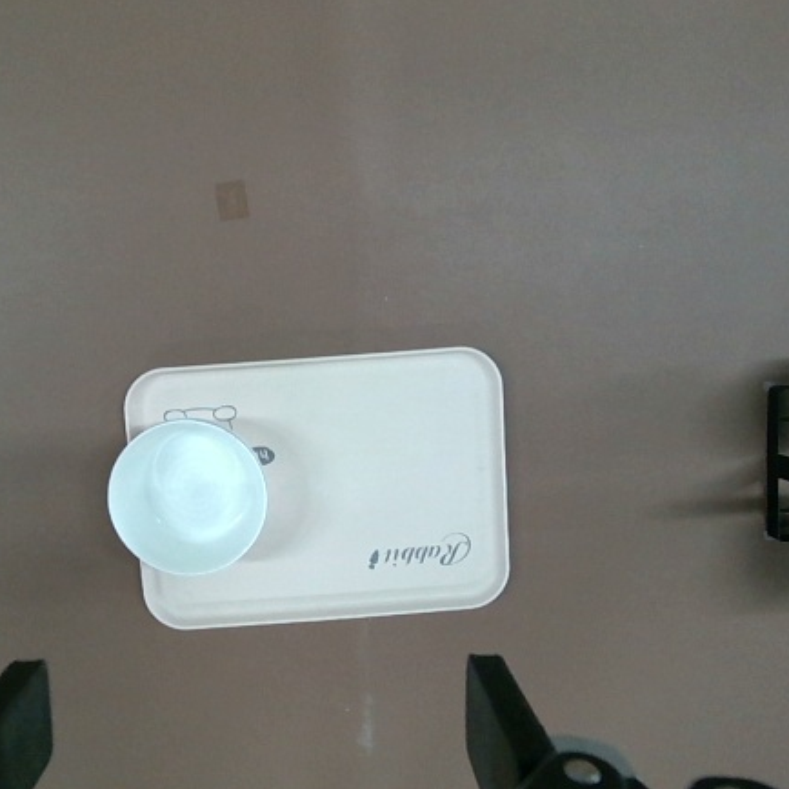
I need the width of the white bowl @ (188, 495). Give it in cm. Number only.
11.8
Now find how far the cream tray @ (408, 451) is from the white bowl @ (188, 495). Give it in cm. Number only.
18.3
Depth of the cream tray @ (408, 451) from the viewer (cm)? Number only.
58.1
